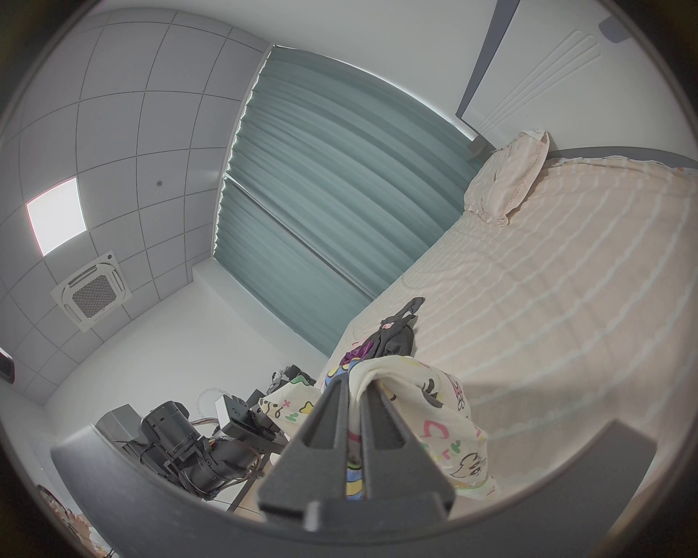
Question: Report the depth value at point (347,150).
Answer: Depth: 58.1 inches.

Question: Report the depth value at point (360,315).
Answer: Depth: 70.3 inches.

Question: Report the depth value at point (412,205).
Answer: Depth: 59.7 inches.

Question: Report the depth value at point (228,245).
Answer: Depth: 106.0 inches.

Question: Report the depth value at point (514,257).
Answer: Depth: 16.6 inches.

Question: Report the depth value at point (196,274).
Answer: Depth: 107.1 inches.

